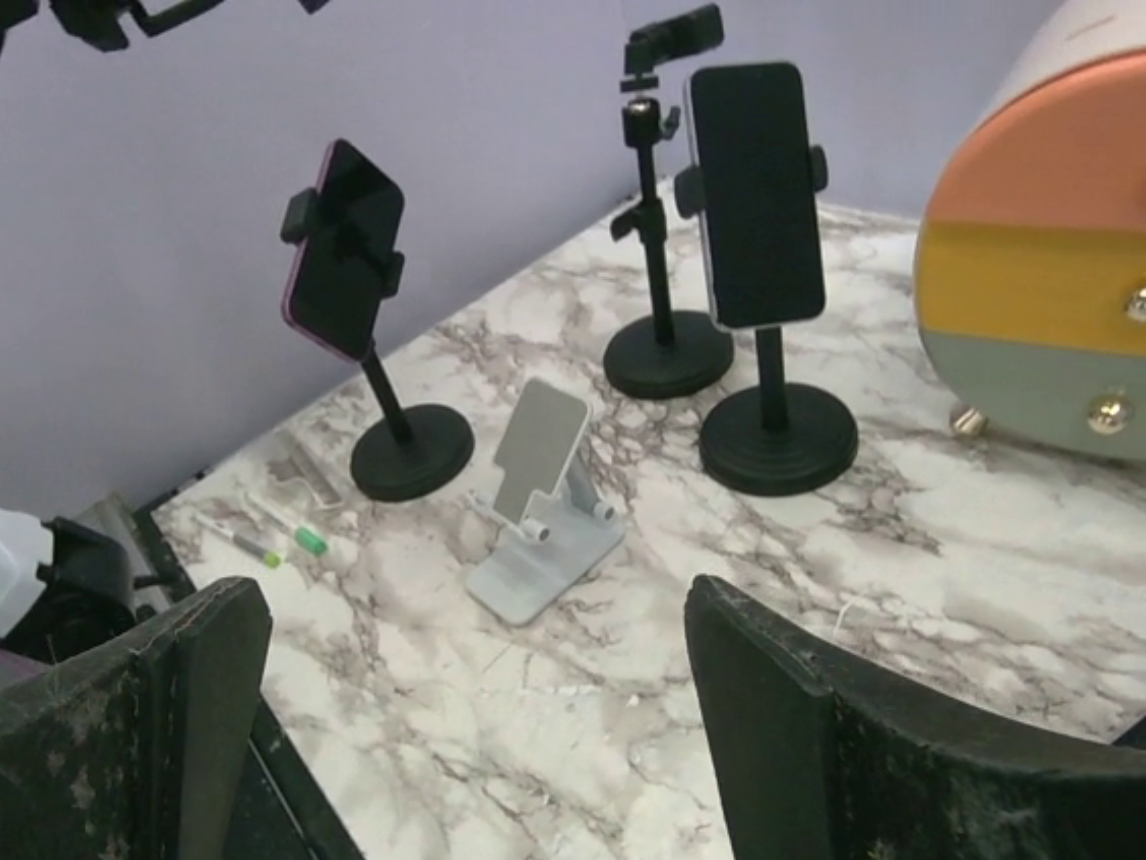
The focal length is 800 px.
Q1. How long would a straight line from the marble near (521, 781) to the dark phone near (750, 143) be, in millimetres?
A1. My estimate is 384mm.

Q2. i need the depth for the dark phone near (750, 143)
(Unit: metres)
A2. About 0.442m from the camera.

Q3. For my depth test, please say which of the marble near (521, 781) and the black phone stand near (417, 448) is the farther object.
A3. It's the black phone stand.

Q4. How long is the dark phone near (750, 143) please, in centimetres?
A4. I make the dark phone near (750, 143) about 14.3cm.

